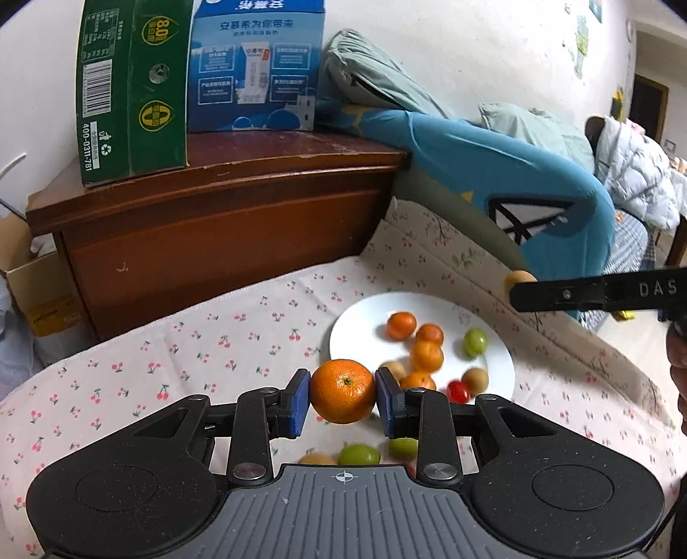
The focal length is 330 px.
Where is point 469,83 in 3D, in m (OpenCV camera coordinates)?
(0.442, -0.702, 0.944)

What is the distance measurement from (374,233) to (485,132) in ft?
0.768

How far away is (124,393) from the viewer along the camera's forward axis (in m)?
0.249

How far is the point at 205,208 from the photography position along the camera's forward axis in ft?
1.100

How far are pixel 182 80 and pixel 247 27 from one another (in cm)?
31.3

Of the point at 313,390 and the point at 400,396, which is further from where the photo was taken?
the point at 313,390

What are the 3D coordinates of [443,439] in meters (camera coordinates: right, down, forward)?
(0.025, 0.040, 0.072)

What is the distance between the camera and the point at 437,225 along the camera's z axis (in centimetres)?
42.2

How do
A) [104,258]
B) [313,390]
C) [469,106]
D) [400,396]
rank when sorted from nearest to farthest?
[400,396] → [313,390] → [104,258] → [469,106]

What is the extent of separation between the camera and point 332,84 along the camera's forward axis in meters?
0.555

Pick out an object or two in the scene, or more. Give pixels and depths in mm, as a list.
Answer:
- green fruit [475, 342]: 337 mm
- green box [131, 88]: 216 mm
- blue box [258, 61]: 466 mm
- white plate [362, 315]: 380 mm
- blue quilt [498, 171]: 345 mm
- wooden nightstand [223, 214]: 353 mm

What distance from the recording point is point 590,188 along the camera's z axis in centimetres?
26.3

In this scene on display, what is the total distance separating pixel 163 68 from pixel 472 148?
0.360m

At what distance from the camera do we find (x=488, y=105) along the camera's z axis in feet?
3.042

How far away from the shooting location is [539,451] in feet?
0.188

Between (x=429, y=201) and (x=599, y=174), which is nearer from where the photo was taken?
(x=429, y=201)

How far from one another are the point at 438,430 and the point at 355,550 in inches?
1.86

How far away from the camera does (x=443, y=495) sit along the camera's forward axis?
0.049m
